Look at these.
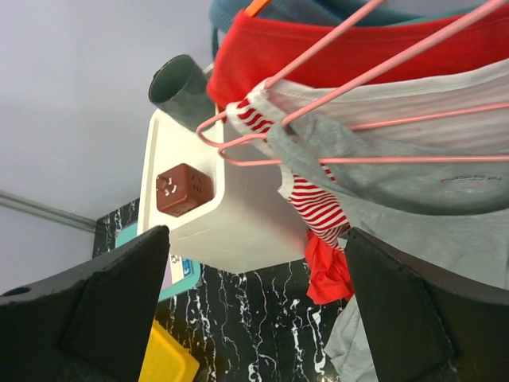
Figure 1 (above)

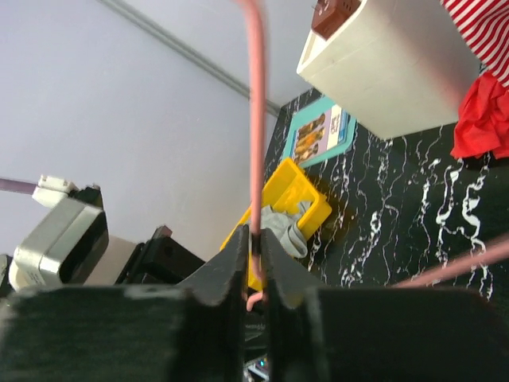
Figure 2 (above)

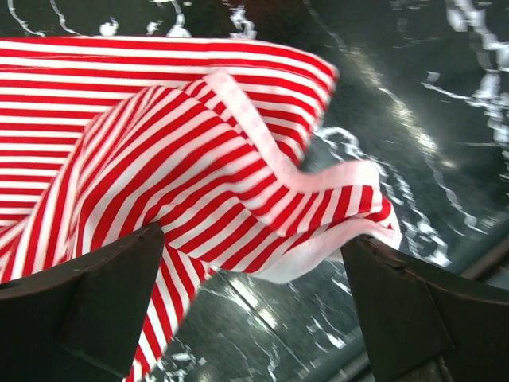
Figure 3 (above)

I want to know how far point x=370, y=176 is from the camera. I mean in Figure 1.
251 millimeters
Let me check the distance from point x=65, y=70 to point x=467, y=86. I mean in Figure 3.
278 millimeters
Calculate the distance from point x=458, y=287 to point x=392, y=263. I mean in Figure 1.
22 millimeters
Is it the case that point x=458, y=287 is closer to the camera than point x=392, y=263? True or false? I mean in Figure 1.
true
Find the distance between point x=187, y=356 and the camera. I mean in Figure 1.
602 millimeters
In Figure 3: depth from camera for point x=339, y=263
240 millimeters
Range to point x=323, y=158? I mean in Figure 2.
839 millimeters
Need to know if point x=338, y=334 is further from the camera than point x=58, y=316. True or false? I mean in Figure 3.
true
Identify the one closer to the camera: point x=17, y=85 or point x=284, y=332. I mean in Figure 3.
point x=17, y=85
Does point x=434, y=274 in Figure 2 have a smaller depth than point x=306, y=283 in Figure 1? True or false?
true
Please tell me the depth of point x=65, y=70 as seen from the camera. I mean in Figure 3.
198 millimeters
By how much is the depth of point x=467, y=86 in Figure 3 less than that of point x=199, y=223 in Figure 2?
778 millimeters
